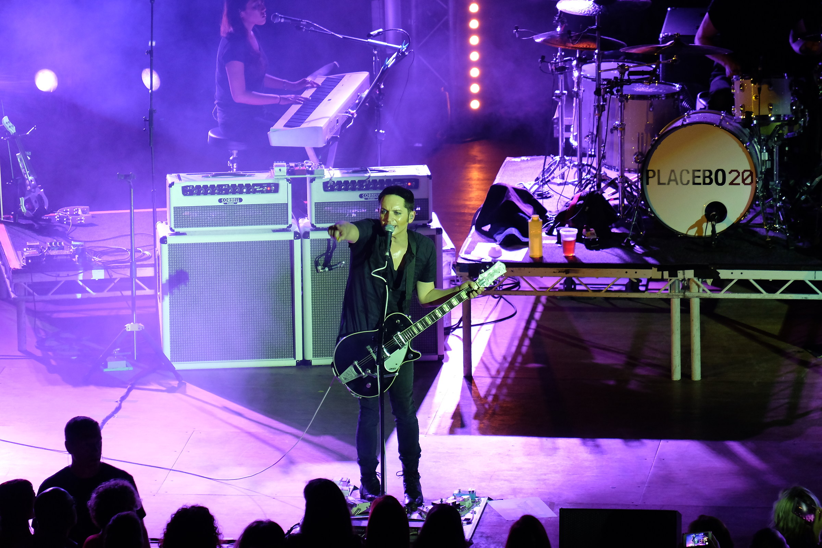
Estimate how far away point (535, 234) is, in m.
36.66
